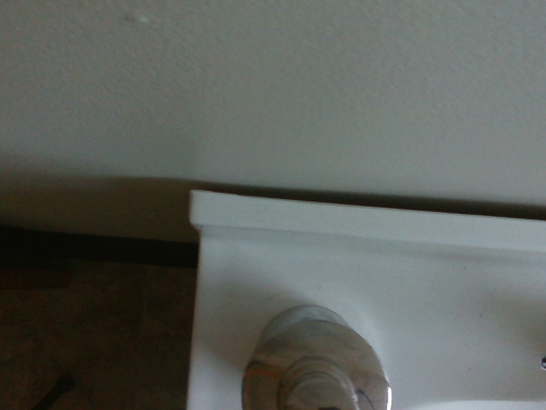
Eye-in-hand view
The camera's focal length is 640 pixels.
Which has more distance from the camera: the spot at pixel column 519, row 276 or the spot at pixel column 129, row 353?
spot at pixel column 129, row 353
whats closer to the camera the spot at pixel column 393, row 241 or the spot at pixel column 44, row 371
spot at pixel column 393, row 241
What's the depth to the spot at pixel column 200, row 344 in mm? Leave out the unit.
398
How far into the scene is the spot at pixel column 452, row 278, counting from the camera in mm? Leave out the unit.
399
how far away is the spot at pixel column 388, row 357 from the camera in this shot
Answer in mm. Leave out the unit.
400
